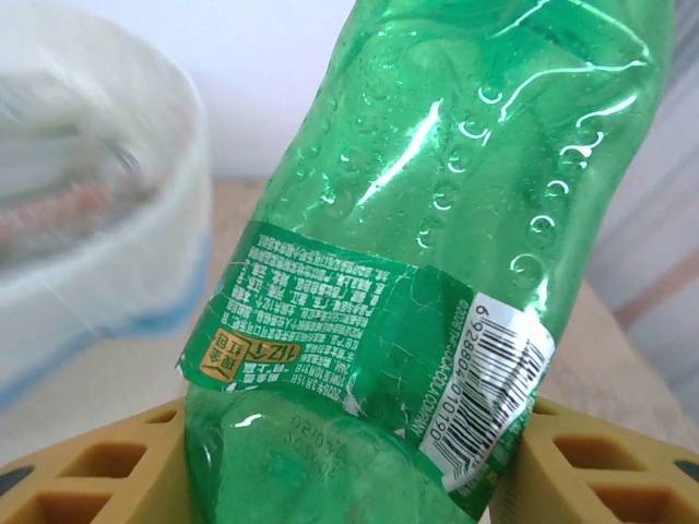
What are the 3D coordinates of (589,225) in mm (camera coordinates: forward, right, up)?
(75, 43, 6)

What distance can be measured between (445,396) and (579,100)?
0.192ft

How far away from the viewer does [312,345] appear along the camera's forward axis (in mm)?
75

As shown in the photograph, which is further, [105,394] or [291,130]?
[291,130]

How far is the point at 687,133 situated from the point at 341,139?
2.433ft

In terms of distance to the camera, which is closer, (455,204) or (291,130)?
(455,204)

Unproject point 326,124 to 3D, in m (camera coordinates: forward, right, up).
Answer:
(0.085, -0.004, 0.027)

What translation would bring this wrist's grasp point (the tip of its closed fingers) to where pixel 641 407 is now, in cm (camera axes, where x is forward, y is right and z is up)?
(46.6, 39.3, -16.3)

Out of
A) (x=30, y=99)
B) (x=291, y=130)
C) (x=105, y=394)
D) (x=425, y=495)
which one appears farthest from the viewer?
(x=291, y=130)

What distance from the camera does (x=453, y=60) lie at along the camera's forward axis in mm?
82

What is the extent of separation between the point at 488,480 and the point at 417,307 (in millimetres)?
30

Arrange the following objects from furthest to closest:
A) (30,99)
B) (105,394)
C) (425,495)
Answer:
(105,394) > (30,99) > (425,495)

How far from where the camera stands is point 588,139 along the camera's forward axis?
7.6cm

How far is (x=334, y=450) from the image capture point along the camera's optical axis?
69mm

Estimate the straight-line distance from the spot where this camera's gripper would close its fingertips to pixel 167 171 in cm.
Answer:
25.9

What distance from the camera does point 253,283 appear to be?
0.077m

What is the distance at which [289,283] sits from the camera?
7.6 cm

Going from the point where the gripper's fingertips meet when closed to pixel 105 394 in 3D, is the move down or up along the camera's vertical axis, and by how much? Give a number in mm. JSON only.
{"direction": "down", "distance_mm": 81}

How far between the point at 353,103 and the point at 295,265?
3.5 cm

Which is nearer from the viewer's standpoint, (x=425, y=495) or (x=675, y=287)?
(x=425, y=495)

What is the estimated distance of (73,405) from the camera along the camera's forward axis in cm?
34.8

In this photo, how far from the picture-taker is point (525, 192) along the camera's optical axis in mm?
75

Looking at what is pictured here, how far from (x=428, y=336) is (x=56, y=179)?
356 millimetres

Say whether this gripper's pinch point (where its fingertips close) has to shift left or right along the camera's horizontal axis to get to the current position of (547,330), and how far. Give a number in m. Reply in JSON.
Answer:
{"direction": "right", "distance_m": 0.033}

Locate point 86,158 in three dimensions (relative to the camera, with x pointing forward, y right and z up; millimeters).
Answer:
(318, -195, 76)

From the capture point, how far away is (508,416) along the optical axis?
0.068 m
